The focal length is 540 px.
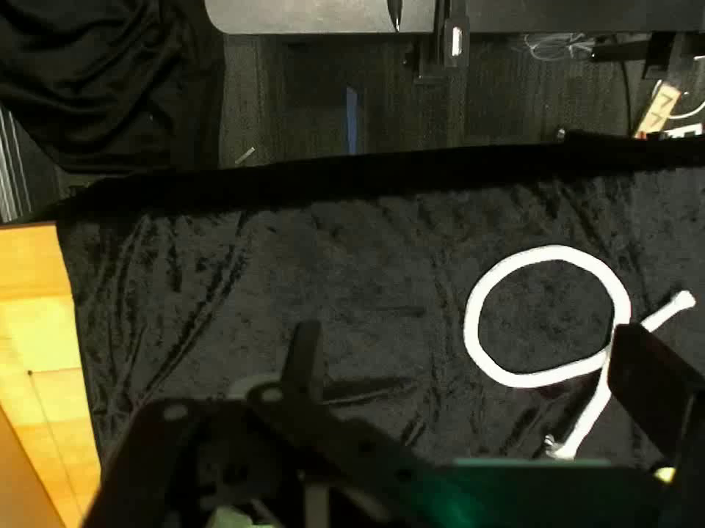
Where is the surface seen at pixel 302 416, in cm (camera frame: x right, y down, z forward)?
(-1.0, 3.0, 10.7)

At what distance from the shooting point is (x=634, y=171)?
0.50 meters

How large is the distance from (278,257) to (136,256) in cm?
13.2

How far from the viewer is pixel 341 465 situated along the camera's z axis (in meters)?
0.09

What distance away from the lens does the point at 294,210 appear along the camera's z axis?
500 mm

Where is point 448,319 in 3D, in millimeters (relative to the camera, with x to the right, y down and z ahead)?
(96, 56, 536)

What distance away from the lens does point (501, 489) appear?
0.287 ft

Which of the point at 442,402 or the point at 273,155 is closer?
the point at 442,402

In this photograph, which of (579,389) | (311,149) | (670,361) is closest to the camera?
(670,361)

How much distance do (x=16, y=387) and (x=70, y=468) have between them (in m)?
0.11

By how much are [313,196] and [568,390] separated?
0.33 meters

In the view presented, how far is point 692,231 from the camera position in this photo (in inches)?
20.32

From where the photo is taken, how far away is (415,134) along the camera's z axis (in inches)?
50.05

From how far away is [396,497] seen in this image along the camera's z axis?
79 mm

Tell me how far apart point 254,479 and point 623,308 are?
511 millimetres

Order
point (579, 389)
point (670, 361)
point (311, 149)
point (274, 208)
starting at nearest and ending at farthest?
point (670, 361), point (274, 208), point (579, 389), point (311, 149)

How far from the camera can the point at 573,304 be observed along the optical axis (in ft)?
1.75

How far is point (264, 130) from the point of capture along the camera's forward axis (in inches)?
49.42

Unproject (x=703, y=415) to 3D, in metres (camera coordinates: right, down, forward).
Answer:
(0.066, 0.029, 0.100)

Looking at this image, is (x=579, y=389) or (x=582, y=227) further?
(x=579, y=389)

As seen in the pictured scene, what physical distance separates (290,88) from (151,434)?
1.21 m

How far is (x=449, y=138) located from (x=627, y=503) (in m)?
1.25
